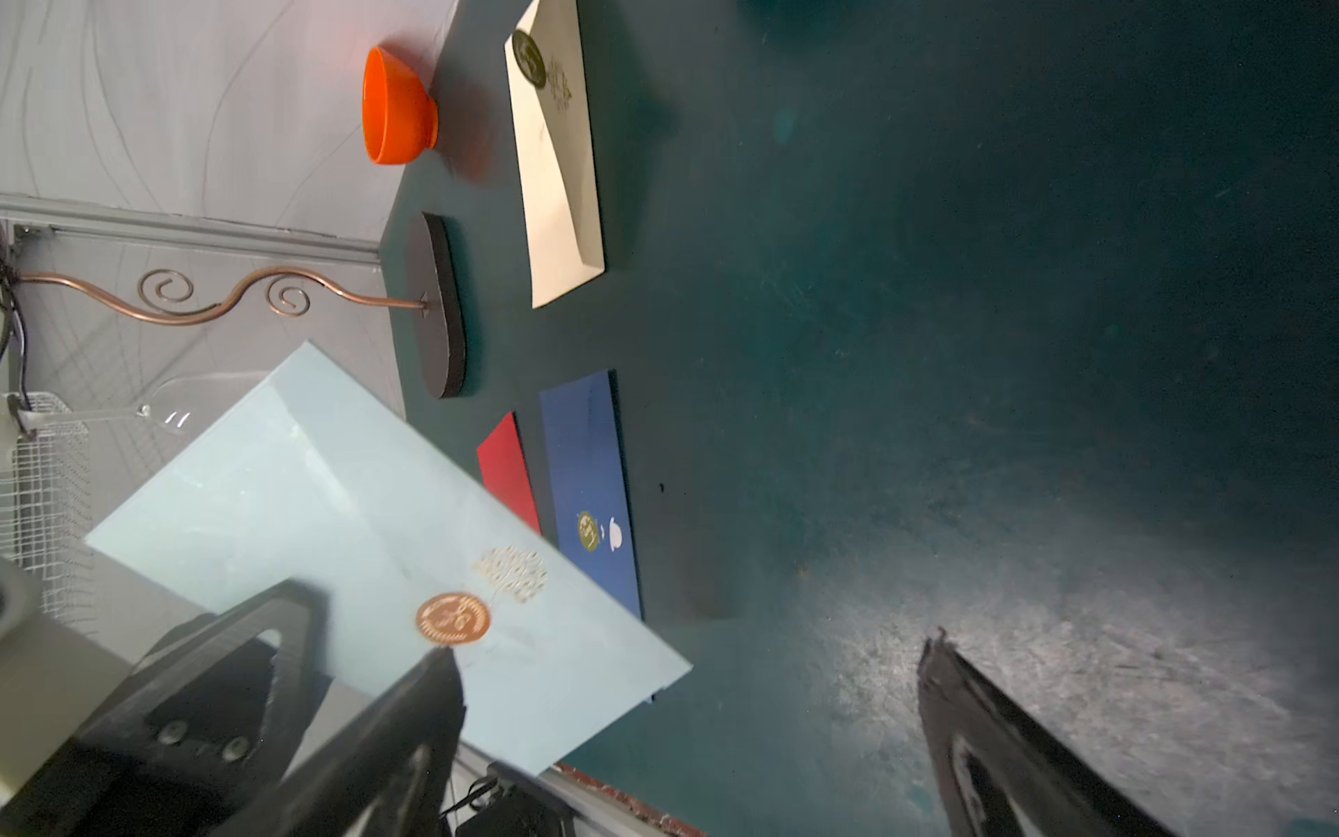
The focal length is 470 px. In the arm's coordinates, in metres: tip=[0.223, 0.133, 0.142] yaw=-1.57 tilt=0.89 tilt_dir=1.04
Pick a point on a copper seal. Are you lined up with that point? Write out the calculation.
Copper seal: pixel (452, 618)
Going straight down, the gripper lands at: (930, 535)
Offset right in the picture ≈ -0.145 m
Offset up in the picture ≈ -0.039 m
Picture right, in the arm's axes = (cos(yaw), sin(yaw)) = (cos(-1.57), sin(-1.57)) = (0.001, -1.000)
Picture up, in the arm's axes = (-sin(yaw), cos(yaw)) = (1.000, 0.001)
Move = offset right * picture right + offset up * picture up = -0.145 * (0.001, -1.000) + (-0.039) * (1.000, 0.001) = (-0.039, 0.145) m
Target = tip + move = (0.223, 0.133) + (-0.039, 0.145) = (0.184, 0.278) m
Length of the move = sqrt((-0.039)^2 + 0.145^2) = 0.150 m
Lined up (within 0.02 m)? 0.150 >= 0.02, so no
